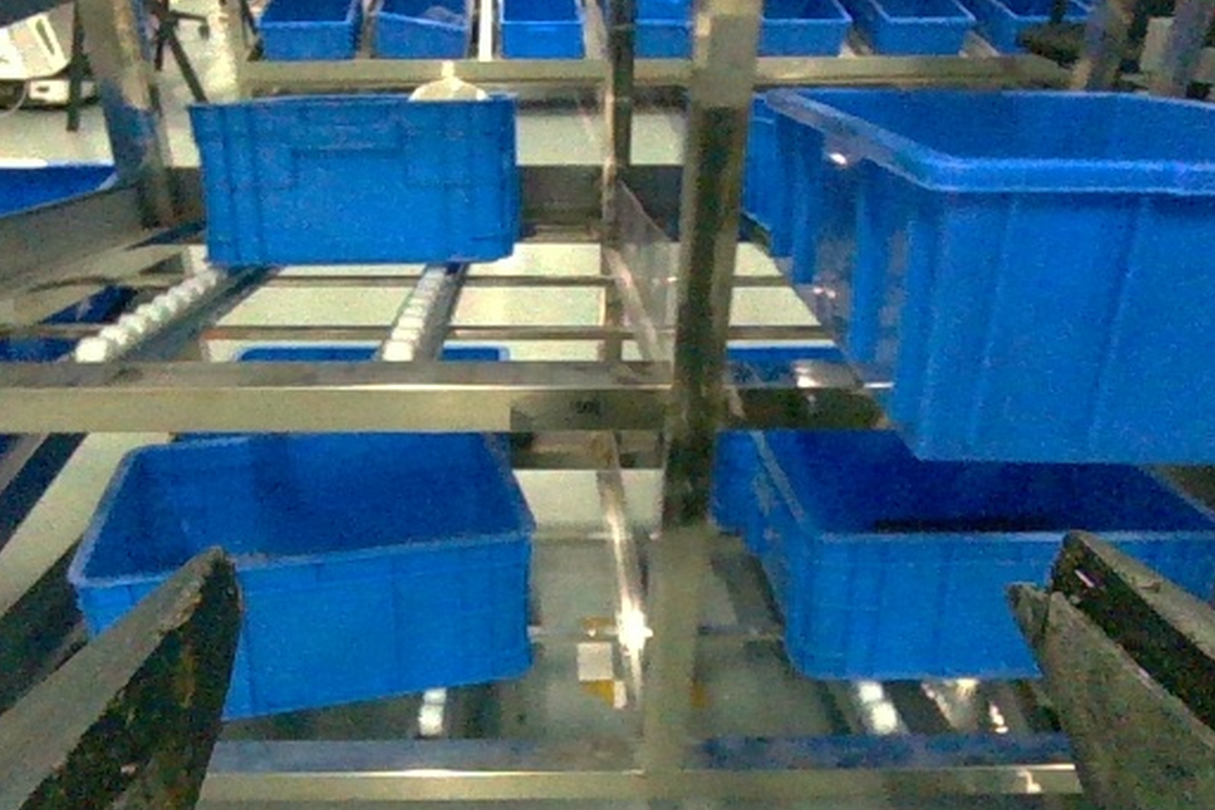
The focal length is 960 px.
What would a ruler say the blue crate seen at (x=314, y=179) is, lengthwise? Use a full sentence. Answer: Based on the photo, the length of the blue crate seen at (x=314, y=179) is estimated at 31.1 cm.
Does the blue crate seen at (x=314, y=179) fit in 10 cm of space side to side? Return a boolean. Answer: false
